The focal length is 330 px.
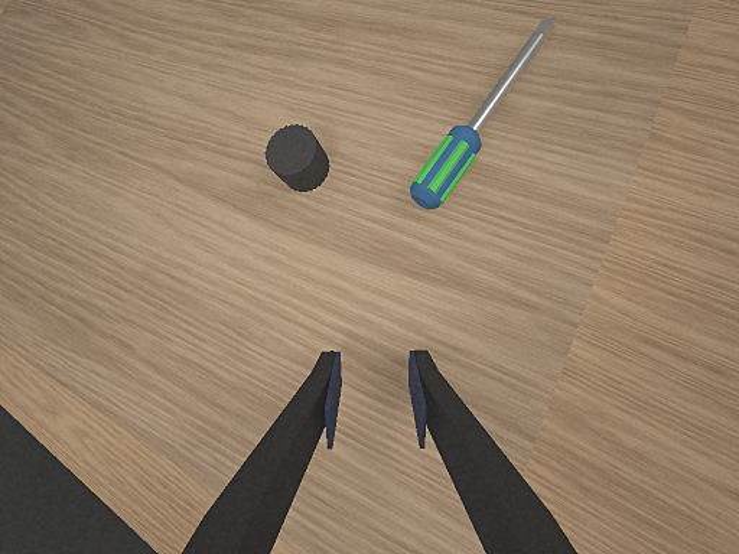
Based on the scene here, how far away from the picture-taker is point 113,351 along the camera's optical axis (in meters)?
0.203

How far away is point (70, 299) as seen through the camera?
21.8cm

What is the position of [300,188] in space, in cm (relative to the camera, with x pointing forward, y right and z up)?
(18.9, -4.0, 5.2)

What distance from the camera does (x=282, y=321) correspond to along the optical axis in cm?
18.3

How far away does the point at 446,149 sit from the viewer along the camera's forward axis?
0.161 m

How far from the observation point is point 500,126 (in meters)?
0.176

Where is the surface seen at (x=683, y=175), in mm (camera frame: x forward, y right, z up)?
(154, 148, 48)

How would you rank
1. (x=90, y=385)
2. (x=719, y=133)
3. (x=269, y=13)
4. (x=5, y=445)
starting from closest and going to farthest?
(x=719, y=133)
(x=90, y=385)
(x=269, y=13)
(x=5, y=445)

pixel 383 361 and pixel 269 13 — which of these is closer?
pixel 383 361

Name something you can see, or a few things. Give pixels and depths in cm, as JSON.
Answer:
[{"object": "screwdriver", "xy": [466, 137], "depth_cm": 15.9}, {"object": "cap", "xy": [298, 157], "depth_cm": 17.5}]

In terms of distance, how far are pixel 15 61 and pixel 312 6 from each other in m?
0.270

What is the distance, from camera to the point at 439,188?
0.523 feet

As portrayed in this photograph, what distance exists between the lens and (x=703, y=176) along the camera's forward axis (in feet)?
0.497

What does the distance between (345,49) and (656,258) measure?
20.8 cm

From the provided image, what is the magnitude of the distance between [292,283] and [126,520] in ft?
0.529

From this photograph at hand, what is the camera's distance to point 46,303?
22.2 cm

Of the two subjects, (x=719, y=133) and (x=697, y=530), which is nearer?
(x=697, y=530)

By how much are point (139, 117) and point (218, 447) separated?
23.1 cm
